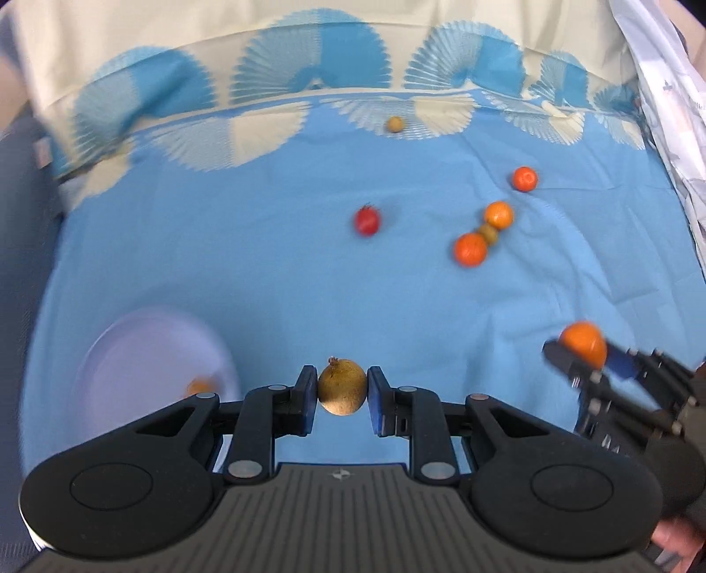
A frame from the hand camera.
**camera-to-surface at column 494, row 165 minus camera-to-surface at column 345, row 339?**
10.6 cm

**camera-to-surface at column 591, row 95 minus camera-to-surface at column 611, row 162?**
9.2 cm

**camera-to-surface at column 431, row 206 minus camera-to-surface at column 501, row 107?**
-8.6 cm

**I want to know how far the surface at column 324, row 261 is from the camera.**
34.2 cm

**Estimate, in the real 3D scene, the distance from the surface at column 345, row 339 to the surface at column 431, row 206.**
19.5 cm

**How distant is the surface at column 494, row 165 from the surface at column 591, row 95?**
53.2 cm

